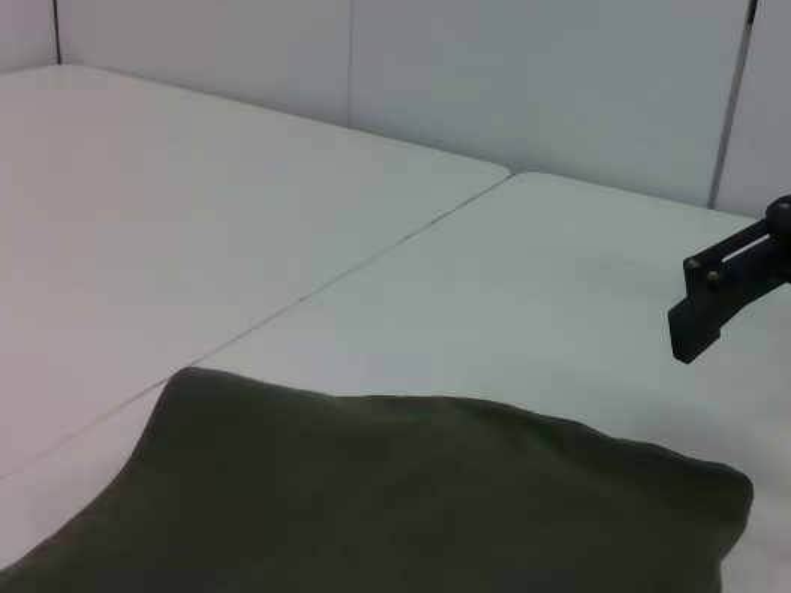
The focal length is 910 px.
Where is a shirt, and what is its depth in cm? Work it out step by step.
Position in the image: (375, 503)
Edges: (113, 480), (748, 480)
Size in pixels = 748 - 113 = 635 px
Actual size ≈ 26.9 cm
Distance from the camera = focal length · actual size / size in pixels = 910 · 26.9 / 635 = 38.5 cm
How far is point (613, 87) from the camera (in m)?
0.81
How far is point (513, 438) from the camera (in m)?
0.43
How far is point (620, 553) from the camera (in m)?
0.37
